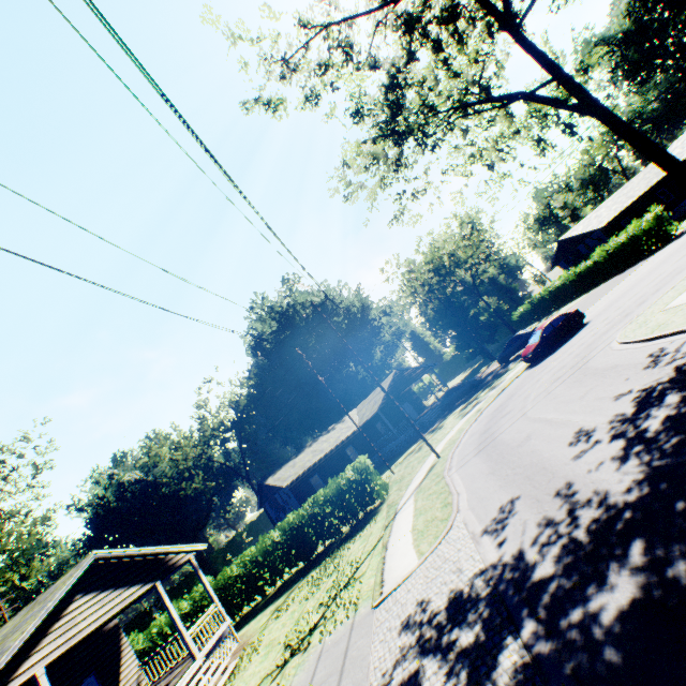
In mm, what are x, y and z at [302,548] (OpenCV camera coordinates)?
(-2417, 12343, 20625)

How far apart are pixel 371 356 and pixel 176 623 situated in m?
45.1

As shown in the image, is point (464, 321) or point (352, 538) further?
point (464, 321)

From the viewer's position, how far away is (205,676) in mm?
12984

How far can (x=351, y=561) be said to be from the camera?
14.4m

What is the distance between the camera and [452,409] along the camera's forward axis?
33.1 meters

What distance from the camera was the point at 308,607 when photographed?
13500mm

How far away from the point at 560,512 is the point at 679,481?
2.23 m

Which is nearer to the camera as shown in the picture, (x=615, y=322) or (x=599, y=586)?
(x=599, y=586)

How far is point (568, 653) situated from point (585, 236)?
153 ft

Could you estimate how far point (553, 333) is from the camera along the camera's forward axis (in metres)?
23.3

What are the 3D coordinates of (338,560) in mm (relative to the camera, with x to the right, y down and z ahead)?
(-229, 10293, 16266)

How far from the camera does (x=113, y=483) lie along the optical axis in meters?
55.4

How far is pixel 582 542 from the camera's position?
6.03 metres

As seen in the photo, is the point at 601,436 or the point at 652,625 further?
the point at 601,436

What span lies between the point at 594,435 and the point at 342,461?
28899 mm

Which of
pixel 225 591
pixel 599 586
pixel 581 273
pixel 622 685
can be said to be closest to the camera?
pixel 622 685

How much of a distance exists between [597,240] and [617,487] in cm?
4255

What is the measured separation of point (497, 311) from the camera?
6112 cm

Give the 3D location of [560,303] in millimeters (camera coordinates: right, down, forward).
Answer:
(29149, -5254, 46062)

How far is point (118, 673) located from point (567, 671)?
2074cm

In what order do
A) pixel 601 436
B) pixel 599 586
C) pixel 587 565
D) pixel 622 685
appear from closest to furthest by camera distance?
pixel 622 685 → pixel 599 586 → pixel 587 565 → pixel 601 436

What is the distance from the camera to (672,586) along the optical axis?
4.30 metres
